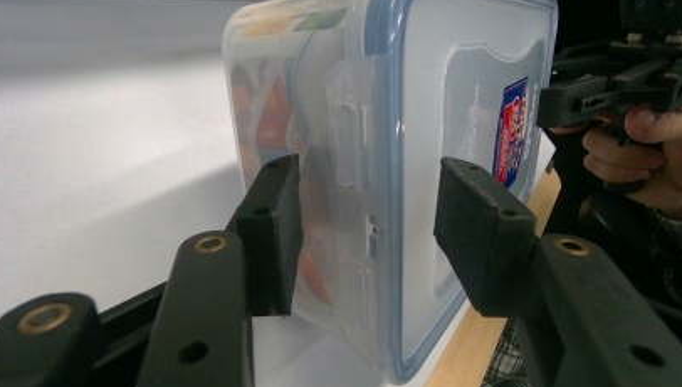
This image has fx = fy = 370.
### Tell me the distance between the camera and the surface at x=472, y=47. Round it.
14 cm.

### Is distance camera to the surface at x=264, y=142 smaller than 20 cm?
Yes.

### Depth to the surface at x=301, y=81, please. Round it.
11 cm.

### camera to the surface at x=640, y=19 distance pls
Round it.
24 cm.

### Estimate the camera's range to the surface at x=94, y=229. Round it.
13 cm.

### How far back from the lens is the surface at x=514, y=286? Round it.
8 cm.

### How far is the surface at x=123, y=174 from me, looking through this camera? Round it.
14 cm.

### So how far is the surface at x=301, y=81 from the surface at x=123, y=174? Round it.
9 cm.

